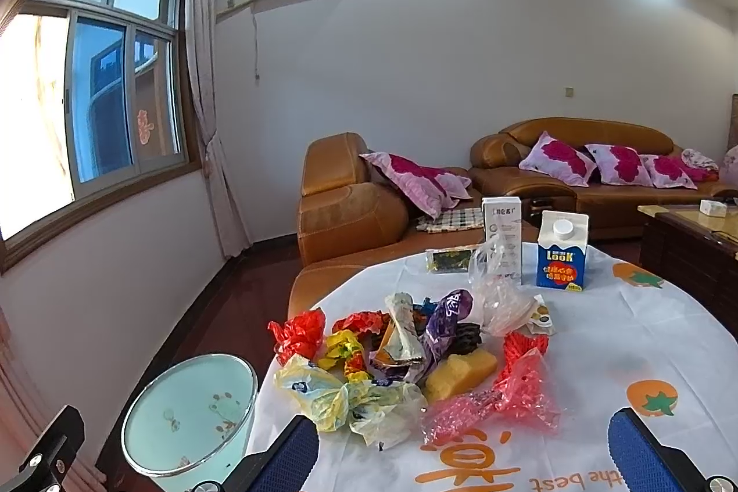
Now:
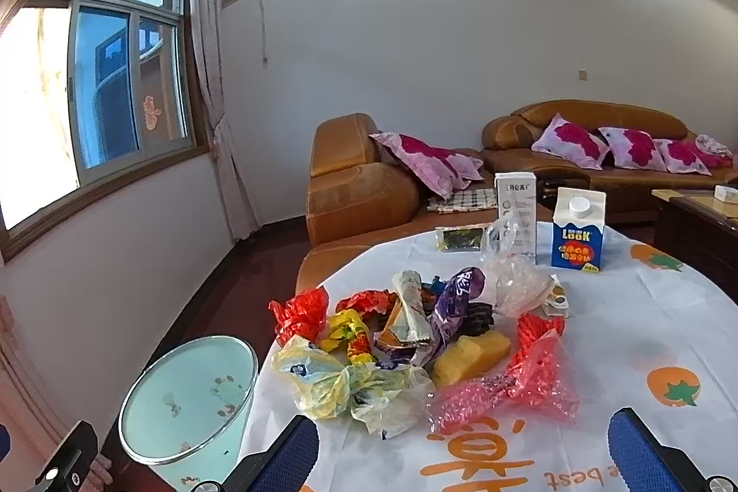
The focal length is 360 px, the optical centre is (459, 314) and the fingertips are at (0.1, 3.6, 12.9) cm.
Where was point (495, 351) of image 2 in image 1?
[483, 368]
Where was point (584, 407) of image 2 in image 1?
[566, 419]
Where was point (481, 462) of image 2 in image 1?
[471, 470]
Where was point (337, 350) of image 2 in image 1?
[335, 368]
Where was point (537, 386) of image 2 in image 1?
[522, 400]
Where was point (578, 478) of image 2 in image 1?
[561, 483]
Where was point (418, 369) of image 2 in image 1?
[411, 385]
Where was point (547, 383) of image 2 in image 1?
[531, 396]
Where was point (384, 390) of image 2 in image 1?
[380, 405]
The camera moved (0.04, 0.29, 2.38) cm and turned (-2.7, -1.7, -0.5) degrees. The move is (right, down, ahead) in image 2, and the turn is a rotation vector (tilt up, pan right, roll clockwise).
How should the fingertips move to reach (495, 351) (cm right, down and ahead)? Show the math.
Match in image 1: (483, 368)
Lens distortion: small
With the camera's turn undone = (483, 368) rotated by (2.7, 1.7, 0.5) degrees = (493, 351)
Parallax in x = 493 - 495 = -2 px, too small to triangulate
Estimated depth ≈ 33.3 cm
Right of the camera = (x - centre x) · depth / focal length = (495 - 459) · 33.3 / 360 = 3.3 cm
Down from the camera = (y - centre y) · depth / focal length = (351 - 314) · 33.3 / 360 = 3.4 cm
From the fingertips = (right, down, depth) - fingertips = (3.3, 3.4, 33.3) - (0.1, 3.6, 12.9) = (3.2, -0.2, 20.4) cm
If I closed now, would that point be between the fingertips? no
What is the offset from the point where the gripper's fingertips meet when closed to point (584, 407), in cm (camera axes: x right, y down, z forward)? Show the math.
Match in image 1: (566, 419)
Lens distortion: small
With the camera's turn undone = (566, 419) rotated by (2.7, 1.7, 0.5) degrees = (575, 403)
Parallax in x = 575 - 584 = -9 px, too small to triangulate
Estimated depth ≈ 28.5 cm
Right of the camera ≈ 10.6 cm
Down from the camera ≈ 7.9 cm
From the fingertips = (right, down, depth) - fingertips = (10.6, 7.9, 28.5) - (0.1, 3.6, 12.9) = (10.5, 4.3, 15.6) cm
If I closed now, would that point be between the fingertips? no
